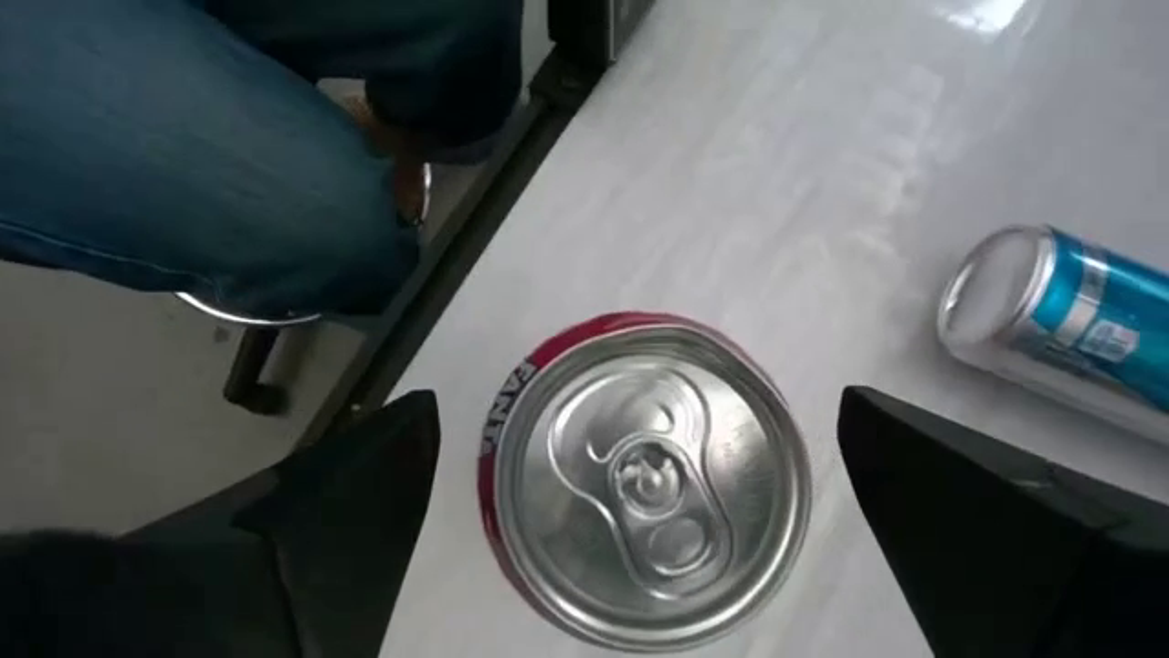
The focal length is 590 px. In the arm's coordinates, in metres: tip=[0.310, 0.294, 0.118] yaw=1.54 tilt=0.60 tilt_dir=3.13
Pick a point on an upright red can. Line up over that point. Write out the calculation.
Upright red can: pixel (640, 477)
Going straight down, the gripper lands at: (638, 429)
Error right in the image ≈ -0.001 m
Error up in the image ≈ -0.009 m
Image right, in the arm's axes = (cos(yaw), sin(yaw)) = (cos(1.54), sin(1.54)) = (0.031, 1.000)
Image up, in the arm's axes = (-sin(yaw), cos(yaw)) = (-1.000, 0.031)
Move = error right · image right + error up · image up = -0.001 · (0.031, 1.000) + (-0.009) · (-1.000, 0.031) = (0.009, -0.001) m
Target = tip + move = (0.310, 0.294) + (0.009, -0.001) = (0.319, 0.293) m
Distance to move = √(0.009² + (-0.001)²) = 0.009 m
Lined up to begin with (within 0.02 m)? 0.009 < 0.02, so yes
